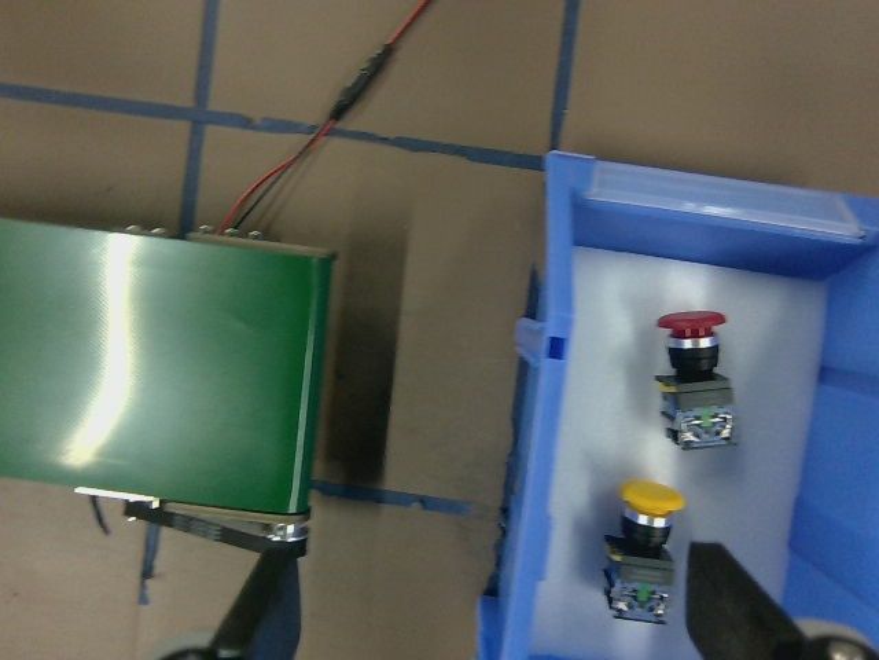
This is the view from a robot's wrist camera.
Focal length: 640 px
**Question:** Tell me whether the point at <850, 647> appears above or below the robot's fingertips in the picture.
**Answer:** below

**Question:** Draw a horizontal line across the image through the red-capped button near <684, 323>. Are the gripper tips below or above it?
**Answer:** below

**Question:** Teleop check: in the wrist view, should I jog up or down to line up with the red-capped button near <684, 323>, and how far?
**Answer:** up: 0.03 metres

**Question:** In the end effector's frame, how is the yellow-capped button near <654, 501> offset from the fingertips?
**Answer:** right: 0.13 metres, down: 0.08 metres, forward: 0.25 metres

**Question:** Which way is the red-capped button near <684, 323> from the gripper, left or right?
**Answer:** right

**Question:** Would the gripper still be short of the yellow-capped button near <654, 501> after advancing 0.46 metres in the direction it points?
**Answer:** no

